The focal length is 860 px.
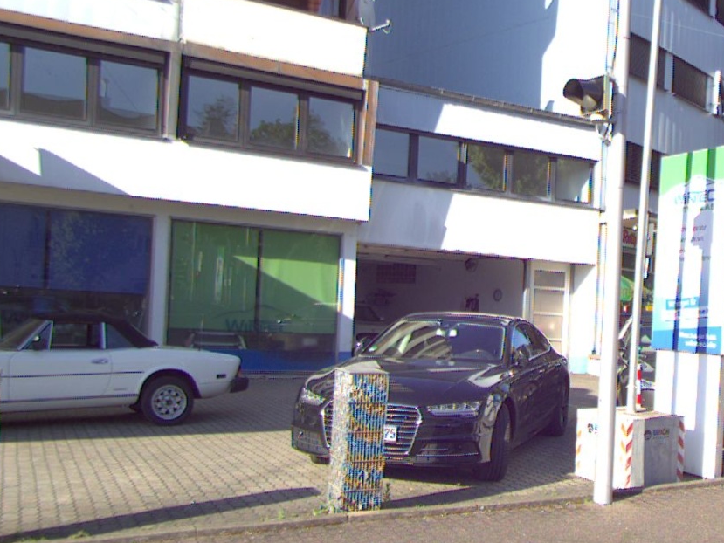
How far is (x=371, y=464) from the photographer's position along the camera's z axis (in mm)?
7704

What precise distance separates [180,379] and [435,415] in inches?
185

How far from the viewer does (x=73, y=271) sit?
16612 mm

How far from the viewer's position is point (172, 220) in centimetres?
1717

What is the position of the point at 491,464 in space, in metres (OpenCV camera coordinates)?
(1.12, 1.61, 7.33)

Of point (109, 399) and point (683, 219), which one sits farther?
point (109, 399)

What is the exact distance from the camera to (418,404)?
7126 mm

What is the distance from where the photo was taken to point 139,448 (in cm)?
858

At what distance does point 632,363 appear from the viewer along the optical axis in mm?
8764

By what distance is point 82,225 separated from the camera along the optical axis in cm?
1665

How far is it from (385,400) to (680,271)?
3.19 m

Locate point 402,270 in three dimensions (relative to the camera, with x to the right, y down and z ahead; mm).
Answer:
(1279, -46, 26571)

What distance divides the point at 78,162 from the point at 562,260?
1106cm

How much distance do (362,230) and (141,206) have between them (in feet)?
14.1

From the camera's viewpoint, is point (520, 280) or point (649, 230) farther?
point (520, 280)

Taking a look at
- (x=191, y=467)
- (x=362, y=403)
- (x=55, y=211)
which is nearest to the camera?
(x=362, y=403)

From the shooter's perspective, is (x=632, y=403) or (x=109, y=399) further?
(x=109, y=399)

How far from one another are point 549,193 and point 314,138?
556 cm

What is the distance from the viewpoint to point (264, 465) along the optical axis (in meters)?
7.67

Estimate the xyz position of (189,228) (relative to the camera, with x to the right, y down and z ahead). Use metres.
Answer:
(-3.17, -0.77, 17.31)

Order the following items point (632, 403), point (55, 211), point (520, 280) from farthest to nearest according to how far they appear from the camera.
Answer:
point (520, 280)
point (55, 211)
point (632, 403)

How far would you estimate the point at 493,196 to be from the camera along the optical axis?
1954 cm

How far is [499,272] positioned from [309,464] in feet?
52.4
